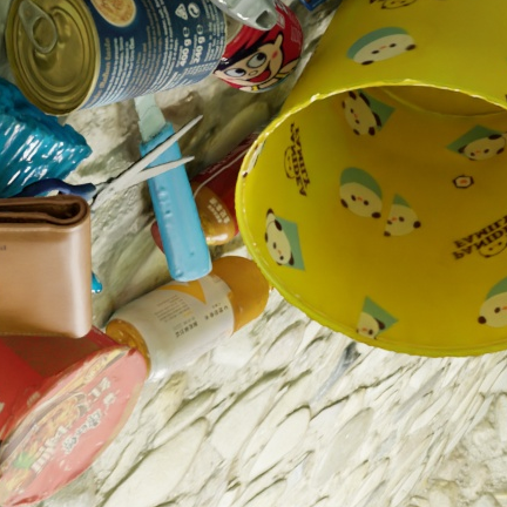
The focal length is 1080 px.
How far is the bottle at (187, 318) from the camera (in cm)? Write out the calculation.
Opposite edges: (117, 341), (254, 262)
Real size: about 13.7 cm
Apparent size = sqrt((254 - 117)^2 + (341 - 262)^2) = 158 px
Distance from the camera = focal length * real size / apparent size = 1080 * 13.7 / 158 = 93.6 cm
